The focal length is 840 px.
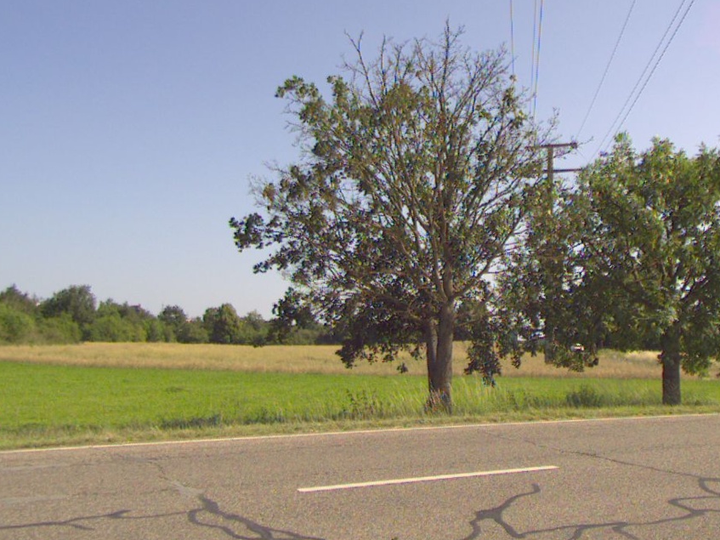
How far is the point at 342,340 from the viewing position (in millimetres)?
17208

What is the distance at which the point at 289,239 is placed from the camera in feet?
54.6

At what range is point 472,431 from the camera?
1087 centimetres

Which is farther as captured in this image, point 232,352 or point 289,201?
point 232,352

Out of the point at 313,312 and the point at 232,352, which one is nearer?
the point at 313,312

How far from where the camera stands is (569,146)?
14.4 meters

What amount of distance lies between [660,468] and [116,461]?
5.45 m

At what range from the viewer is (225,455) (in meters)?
8.78

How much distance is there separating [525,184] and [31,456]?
9.29m

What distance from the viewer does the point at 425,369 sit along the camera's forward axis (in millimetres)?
16016

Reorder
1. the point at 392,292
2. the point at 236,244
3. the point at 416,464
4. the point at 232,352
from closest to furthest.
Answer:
the point at 416,464 < the point at 392,292 < the point at 236,244 < the point at 232,352

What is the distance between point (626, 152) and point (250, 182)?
8.58 metres

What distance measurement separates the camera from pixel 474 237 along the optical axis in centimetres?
1621

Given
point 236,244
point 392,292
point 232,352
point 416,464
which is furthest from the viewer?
point 232,352

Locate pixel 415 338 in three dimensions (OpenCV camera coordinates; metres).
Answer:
(1.14, 1.35, 17.17)

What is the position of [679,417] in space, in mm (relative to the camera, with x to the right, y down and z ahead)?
(4930, 2178, 12671)

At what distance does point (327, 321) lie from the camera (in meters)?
16.7

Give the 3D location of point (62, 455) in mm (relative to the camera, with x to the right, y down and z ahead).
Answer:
(-3039, 1827, 8561)

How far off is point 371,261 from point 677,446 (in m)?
7.64

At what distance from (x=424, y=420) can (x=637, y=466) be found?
3.94 m

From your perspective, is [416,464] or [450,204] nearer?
[416,464]

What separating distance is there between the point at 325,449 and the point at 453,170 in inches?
297

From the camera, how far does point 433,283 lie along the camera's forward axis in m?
15.1
